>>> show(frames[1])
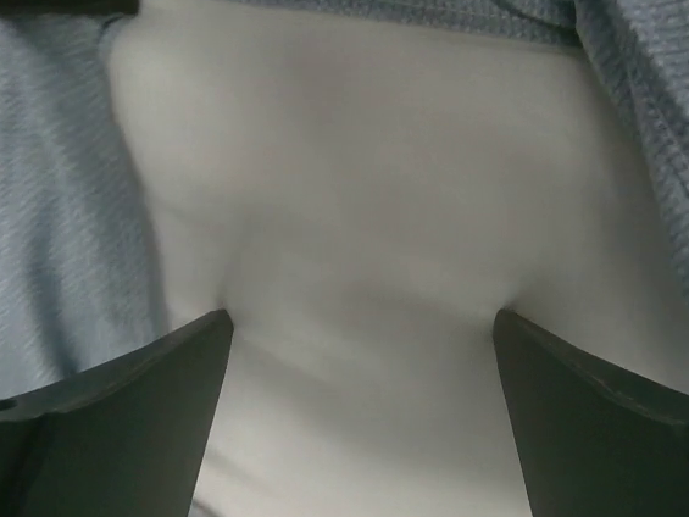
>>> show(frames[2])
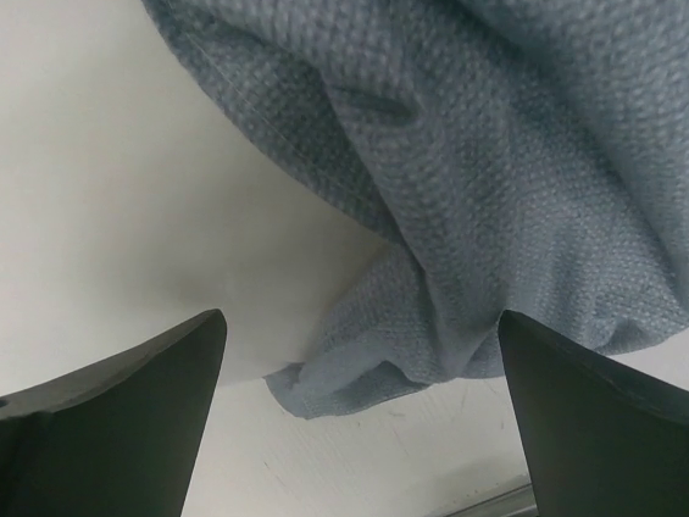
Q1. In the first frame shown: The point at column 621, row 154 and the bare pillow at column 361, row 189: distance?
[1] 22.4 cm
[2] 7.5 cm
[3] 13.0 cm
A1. [2] 7.5 cm

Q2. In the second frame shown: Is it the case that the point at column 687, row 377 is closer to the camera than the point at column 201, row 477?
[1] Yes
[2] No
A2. [1] Yes

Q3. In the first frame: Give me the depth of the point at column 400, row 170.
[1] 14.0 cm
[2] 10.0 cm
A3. [1] 14.0 cm

